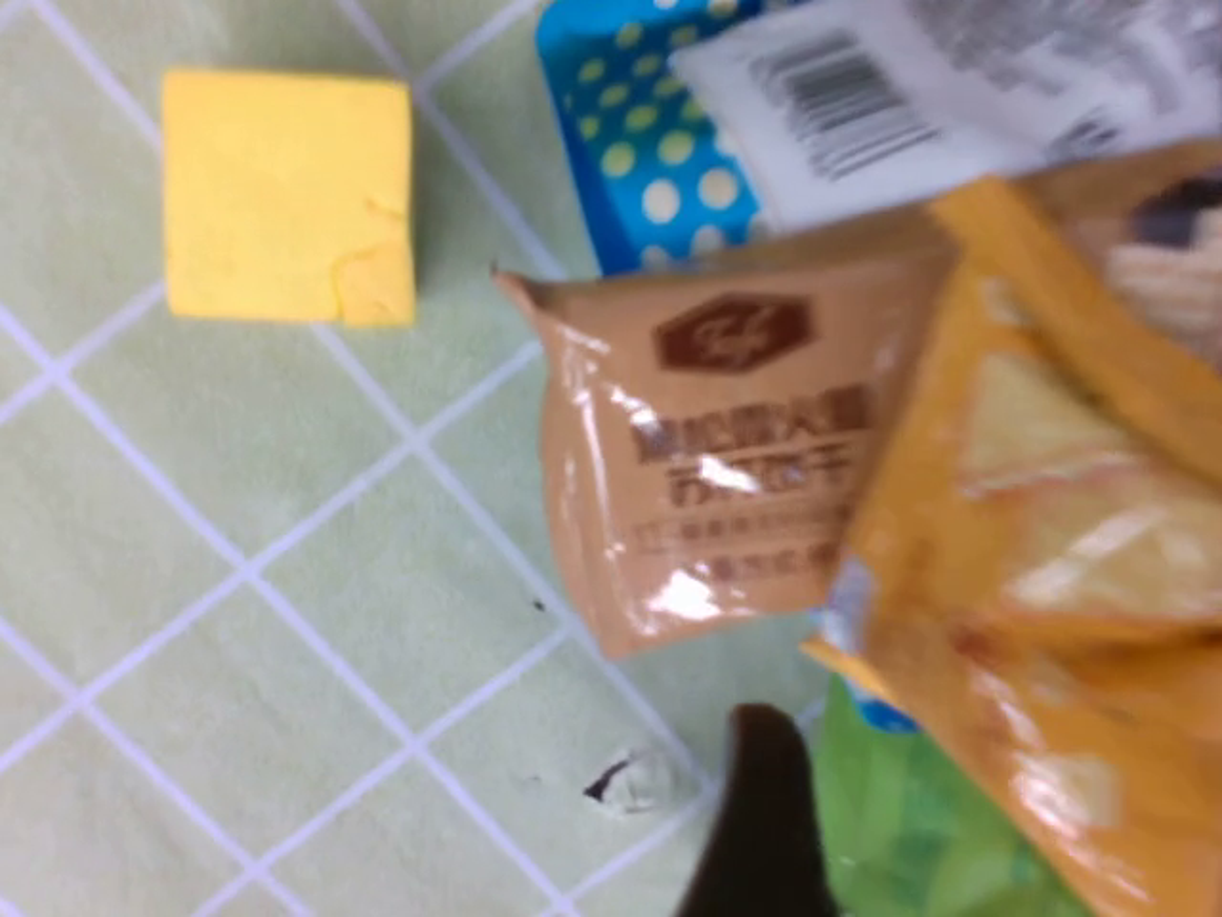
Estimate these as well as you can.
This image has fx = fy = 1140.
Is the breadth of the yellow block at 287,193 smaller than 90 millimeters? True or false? True
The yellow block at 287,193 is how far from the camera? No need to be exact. Approximately 17 centimeters
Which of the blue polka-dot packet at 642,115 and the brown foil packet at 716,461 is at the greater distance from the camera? The blue polka-dot packet
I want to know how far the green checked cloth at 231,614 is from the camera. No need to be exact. Approximately 22 centimeters
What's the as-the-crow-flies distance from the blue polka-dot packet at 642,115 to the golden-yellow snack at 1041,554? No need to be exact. Approximately 9 centimeters
